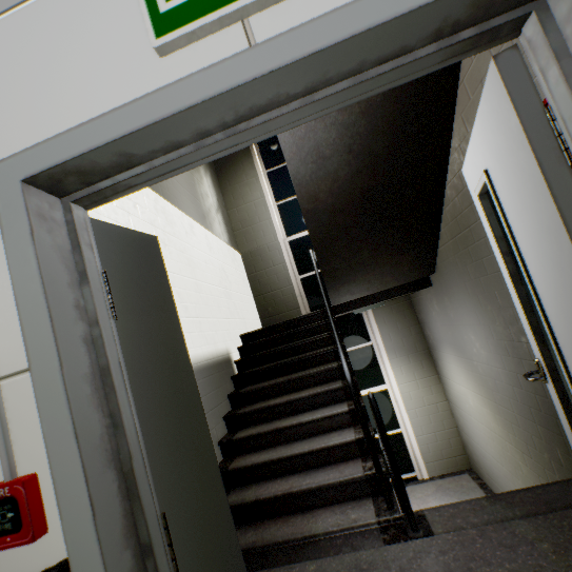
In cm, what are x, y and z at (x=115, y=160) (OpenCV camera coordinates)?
(-47, -34, 92)

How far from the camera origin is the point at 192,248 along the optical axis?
4439 millimetres

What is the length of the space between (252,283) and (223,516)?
6.01 metres

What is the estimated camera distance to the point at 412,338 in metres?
6.59

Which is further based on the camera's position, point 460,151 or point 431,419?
point 431,419

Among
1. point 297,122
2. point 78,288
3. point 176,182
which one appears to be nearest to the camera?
point 78,288

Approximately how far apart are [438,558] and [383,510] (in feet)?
1.32

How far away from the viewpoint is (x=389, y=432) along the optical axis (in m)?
6.62

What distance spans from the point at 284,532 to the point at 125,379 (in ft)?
6.70

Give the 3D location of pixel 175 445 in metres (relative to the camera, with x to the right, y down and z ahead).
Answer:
(-0.39, 0.56, 1.14)

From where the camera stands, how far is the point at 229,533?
1.24 metres

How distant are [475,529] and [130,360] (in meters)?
2.38

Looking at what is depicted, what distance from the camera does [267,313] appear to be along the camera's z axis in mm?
7054

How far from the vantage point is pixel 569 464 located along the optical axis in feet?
9.69

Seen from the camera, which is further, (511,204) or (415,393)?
(415,393)

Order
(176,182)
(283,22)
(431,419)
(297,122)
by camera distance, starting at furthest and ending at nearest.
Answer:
(431,419)
(176,182)
(297,122)
(283,22)

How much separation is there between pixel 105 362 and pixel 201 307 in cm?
320

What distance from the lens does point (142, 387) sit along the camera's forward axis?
3.60 feet

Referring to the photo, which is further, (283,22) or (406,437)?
(406,437)

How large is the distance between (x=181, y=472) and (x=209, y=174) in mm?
6496

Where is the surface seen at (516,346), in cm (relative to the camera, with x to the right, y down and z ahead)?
(215, 57, 322)

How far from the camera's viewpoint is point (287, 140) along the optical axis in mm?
2917

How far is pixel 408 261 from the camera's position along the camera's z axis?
4.53 m
